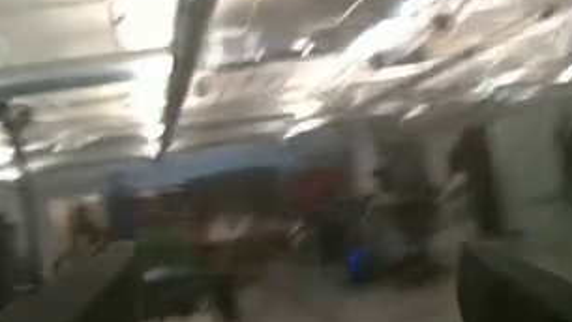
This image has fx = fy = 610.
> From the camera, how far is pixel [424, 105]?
13.8 ft
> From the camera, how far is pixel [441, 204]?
13.5 ft
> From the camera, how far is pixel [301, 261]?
13.6 ft
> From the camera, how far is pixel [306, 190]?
13.9 ft
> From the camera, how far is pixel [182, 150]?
14.2 ft
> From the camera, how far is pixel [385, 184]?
13.7 ft
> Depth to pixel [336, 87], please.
14.1 ft
